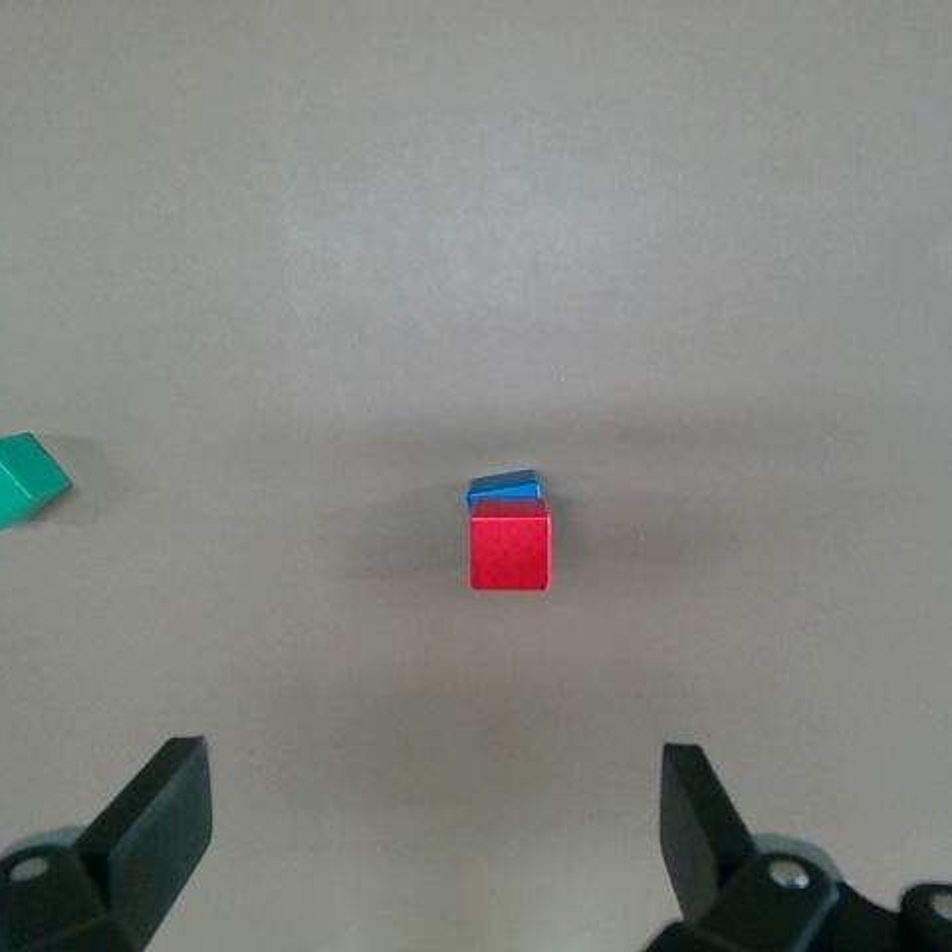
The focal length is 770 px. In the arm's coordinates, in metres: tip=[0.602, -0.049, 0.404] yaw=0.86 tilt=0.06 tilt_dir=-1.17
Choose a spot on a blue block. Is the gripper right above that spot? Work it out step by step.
Blue block: pixel (520, 484)
Where the gripper would land: (488, 465)
Error right in the picture: about 0.024 m
Error up in the picture: about -0.007 m
Picture right, in the arm's axes = (cos(yaw), sin(yaw)) = (cos(0.86), sin(0.86)) = (0.652, 0.758)
Picture up, in the arm's axes = (-sin(yaw), cos(yaw)) = (-0.758, 0.652)
Move = error right * picture right + error up * picture up = 0.024 * (0.652, 0.758) + (-0.007) * (-0.758, 0.652) = (0.021, 0.014) m
Target = tip + move = (0.602, -0.049) + (0.021, 0.014) = (0.623, -0.035) m
Distance to move = sqrt(0.021^2 + 0.014^2) = 0.025 m
Lined up (within 0.02 m)? 0.025 >= 0.02, so no
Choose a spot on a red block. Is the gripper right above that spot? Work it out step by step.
Red block: pixel (512, 536)
Where the gripper would land: (488, 465)
Error right in the picture: about 0.017 m
Error up in the picture: about -0.029 m
Picture right, in the arm's axes = (cos(yaw), sin(yaw)) = (cos(0.86), sin(0.86)) = (0.652, 0.758)
Picture up, in the arm's axes = (-sin(yaw), cos(yaw)) = (-0.758, 0.652)
Move = error right * picture right + error up * picture up = 0.017 * (0.652, 0.758) + (-0.029) * (-0.758, 0.652) = (0.033, -0.006) m
Target = tip + move = (0.602, -0.049) + (0.033, -0.006) = (0.635, -0.055) m
Distance to move = sqrt(0.033^2 + (-0.006)^2) = 0.034 m
Lined up (within 0.02 m)? 0.034 >= 0.02, so no
